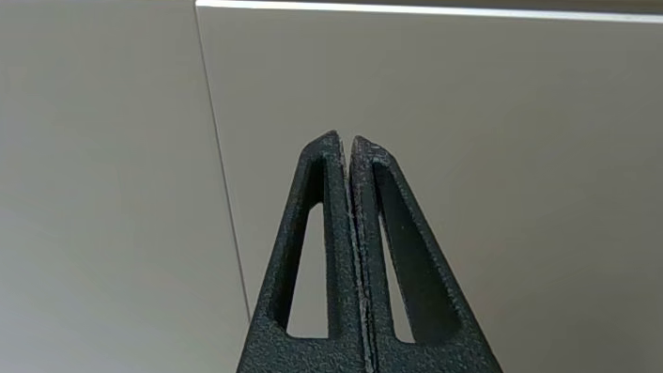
the point at (95,225) distance to camera	14.9 inches
the point at (236,209) observed depth	13.9 inches
camera-nearest of the point at (192,358) and the point at (166,124)	the point at (166,124)
depth reading for the point at (99,318)	18.3 inches
